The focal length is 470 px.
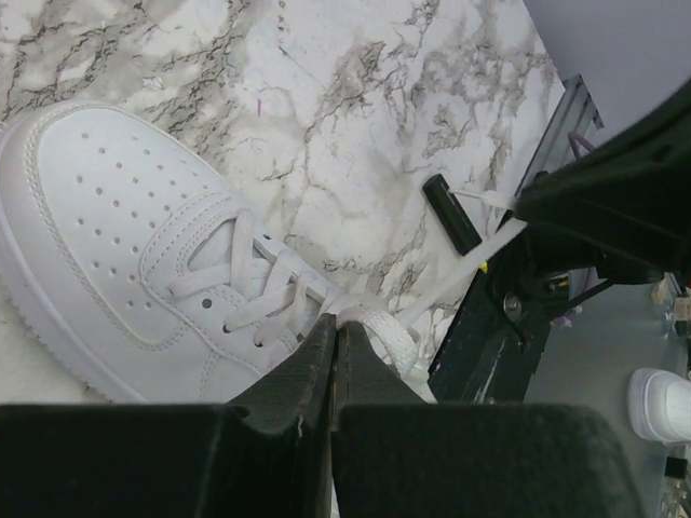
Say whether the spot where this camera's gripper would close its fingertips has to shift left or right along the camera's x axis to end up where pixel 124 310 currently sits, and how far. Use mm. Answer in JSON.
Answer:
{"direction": "left", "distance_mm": 85}

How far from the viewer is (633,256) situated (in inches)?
8.76

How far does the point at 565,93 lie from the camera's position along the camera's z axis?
0.63 metres

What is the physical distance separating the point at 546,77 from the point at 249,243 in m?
0.55

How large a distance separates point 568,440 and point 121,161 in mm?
196

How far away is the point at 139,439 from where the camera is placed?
3.3cm

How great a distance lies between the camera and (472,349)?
412 millimetres

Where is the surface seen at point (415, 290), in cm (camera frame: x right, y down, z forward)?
(5.6, 2.6, 37.5)

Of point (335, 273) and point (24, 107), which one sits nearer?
point (24, 107)

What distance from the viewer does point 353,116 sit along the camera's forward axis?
356 millimetres

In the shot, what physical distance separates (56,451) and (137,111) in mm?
255

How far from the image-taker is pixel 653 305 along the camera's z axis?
28.87 inches

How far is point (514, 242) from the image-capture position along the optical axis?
1.535ft

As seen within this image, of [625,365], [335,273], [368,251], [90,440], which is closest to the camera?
[90,440]

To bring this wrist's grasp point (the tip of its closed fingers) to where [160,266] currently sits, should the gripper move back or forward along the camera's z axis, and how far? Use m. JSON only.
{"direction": "forward", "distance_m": 0.036}

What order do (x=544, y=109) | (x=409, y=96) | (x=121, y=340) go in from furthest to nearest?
(x=544, y=109) > (x=409, y=96) > (x=121, y=340)

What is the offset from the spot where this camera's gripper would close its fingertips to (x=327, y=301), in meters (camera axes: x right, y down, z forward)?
(-0.006, -0.003, 0.048)

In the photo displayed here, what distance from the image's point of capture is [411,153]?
39.6 cm

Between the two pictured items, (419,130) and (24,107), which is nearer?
(24,107)

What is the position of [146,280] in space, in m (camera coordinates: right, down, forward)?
(-0.077, 0.008, 0.184)

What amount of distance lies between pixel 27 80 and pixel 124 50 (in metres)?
0.05

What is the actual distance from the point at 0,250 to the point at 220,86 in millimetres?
153

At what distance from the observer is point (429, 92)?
42.3cm

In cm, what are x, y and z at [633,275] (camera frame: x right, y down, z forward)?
(25.3, 1.5, 39.8)

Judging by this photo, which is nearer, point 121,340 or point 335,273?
point 121,340

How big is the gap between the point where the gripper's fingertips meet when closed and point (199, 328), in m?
0.07

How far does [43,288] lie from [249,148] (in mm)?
146
